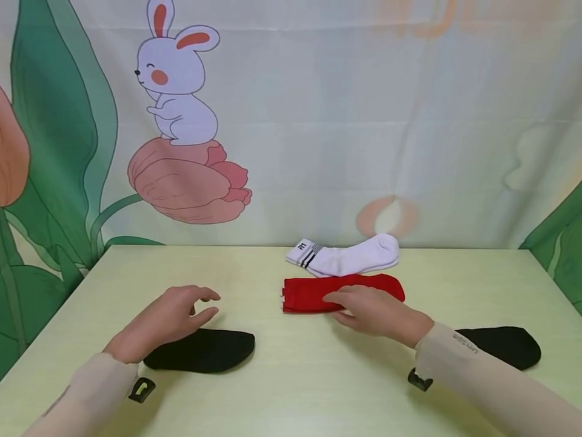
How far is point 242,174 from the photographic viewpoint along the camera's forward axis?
2.109ft

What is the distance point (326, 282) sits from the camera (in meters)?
0.66

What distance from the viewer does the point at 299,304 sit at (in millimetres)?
621

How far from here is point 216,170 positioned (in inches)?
24.99

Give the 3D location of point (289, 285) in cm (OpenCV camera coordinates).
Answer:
(-0.2, 14.9, 65.3)

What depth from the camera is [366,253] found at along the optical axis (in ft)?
2.30

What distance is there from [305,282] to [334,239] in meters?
0.16

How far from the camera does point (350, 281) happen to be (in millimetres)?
673

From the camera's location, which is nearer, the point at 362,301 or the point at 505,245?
the point at 362,301

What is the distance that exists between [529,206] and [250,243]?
2.037ft

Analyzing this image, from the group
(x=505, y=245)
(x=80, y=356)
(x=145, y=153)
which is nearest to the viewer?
(x=80, y=356)

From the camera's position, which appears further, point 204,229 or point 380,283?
point 204,229

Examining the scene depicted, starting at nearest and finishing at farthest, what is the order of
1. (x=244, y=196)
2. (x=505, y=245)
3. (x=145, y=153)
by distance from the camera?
1. (x=145, y=153)
2. (x=244, y=196)
3. (x=505, y=245)

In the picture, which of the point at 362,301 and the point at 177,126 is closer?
the point at 362,301

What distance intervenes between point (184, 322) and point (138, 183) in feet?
1.12

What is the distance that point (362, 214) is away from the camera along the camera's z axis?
72.0cm

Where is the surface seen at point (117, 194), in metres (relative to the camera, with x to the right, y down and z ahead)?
(-0.355, -0.054, 0.695)

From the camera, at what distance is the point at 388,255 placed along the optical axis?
0.70 metres

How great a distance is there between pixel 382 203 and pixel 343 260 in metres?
0.16

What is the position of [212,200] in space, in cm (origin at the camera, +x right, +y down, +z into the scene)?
(-16.1, -4.2, 68.8)

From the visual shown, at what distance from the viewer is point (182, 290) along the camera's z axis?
0.50m

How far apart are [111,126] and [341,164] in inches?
16.17

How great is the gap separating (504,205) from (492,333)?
309 millimetres
